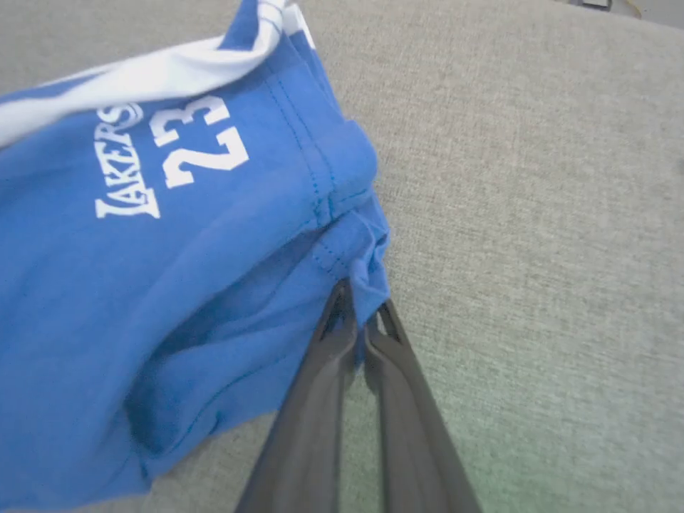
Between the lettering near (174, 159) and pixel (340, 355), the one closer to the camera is pixel (340, 355).
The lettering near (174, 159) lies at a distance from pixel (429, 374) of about 11.4 cm.
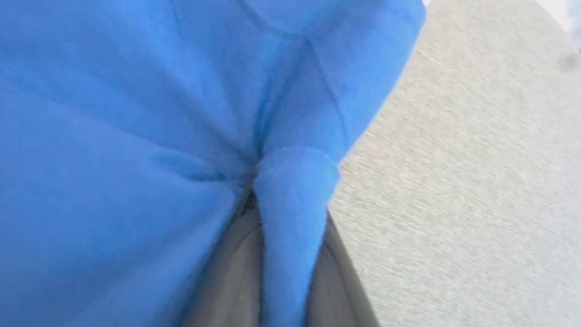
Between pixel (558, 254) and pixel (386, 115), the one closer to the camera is pixel (386, 115).
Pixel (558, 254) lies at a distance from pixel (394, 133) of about 17.9 cm.
